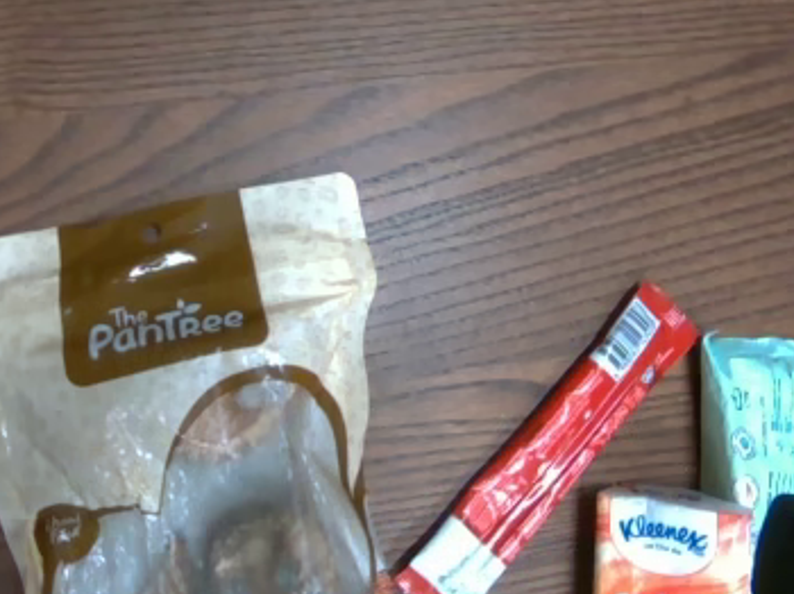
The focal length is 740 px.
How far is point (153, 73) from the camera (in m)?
0.29
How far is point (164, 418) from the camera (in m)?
0.25
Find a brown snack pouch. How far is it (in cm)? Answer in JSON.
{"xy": [153, 352], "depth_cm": 25.3}
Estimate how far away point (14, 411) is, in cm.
25.3
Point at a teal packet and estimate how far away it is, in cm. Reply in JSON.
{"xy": [788, 425], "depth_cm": 29.4}
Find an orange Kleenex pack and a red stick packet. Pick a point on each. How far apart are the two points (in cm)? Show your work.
Orange Kleenex pack: pixel (672, 554), depth ≈ 26.8 cm
Red stick packet: pixel (504, 504), depth ≈ 28.6 cm
Gap in the image plane ≈ 5.9 cm
Depth gap = 28.6 - 26.8 = 1.8 cm
Total distance = sqrt(gap in the image plane^2 + depth gap^2) = sqrt(5.9^2 + 1.8^2) = 6.2 cm
